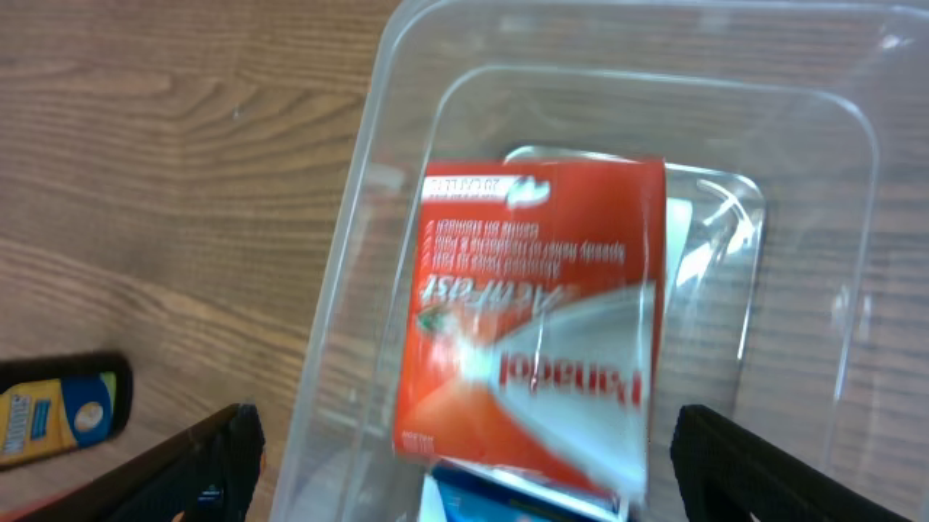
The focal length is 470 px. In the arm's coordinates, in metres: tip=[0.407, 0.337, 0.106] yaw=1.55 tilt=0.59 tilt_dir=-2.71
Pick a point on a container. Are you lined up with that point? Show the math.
Container: at (765, 92)
Spot straight below the gripper: (499, 396)
Error right in the image: about 0.094 m
Error up in the image: about 0.112 m
Image right, in the arm's axes = (cos(yaw), sin(yaw)) = (cos(1.55), sin(1.55)) = (0.021, 1.000)
Image up, in the arm's axes = (-sin(yaw), cos(yaw)) = (-1.000, 0.021)
Move = error right * image right + error up * image up = 0.094 * (0.021, 1.000) + 0.112 * (-1.000, 0.021) = (-0.110, 0.096) m
Target = tip + move = (0.407, 0.337) + (-0.110, 0.096) = (0.297, 0.433) m
Distance to move = sqrt((-0.110)^2 + 0.096^2) = 0.146 m
Lined up (within 0.02 m)? 0.146 >= 0.02, so no
